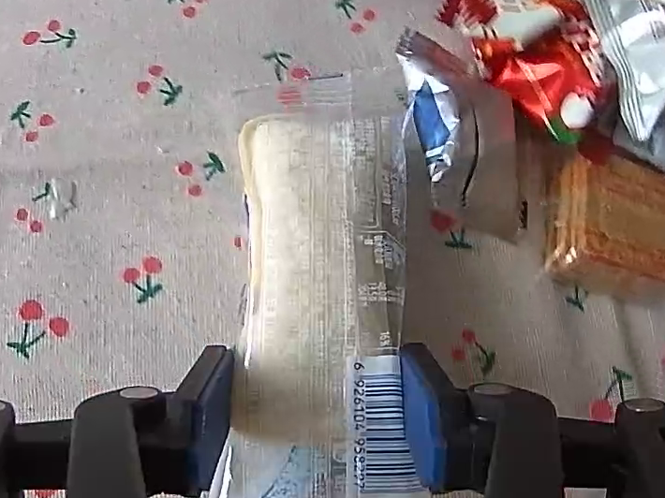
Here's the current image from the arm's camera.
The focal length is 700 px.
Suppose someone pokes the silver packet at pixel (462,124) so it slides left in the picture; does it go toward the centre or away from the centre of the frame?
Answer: toward the centre
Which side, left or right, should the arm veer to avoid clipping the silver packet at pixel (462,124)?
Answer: left
